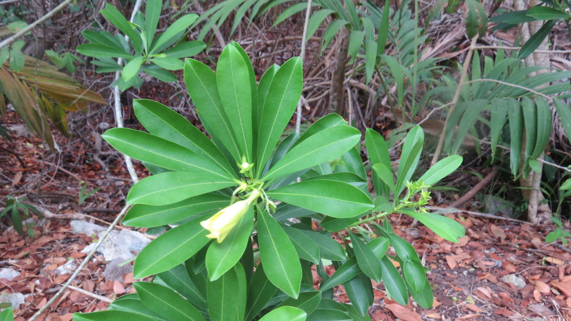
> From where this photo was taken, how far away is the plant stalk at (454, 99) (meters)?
1.058 m
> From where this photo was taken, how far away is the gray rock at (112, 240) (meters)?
0.979 m
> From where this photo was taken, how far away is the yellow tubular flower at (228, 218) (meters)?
0.350 m
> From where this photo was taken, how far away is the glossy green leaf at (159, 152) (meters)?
0.385 m
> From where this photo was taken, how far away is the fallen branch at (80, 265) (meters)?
0.545 m
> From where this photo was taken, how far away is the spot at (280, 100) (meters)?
0.406 m
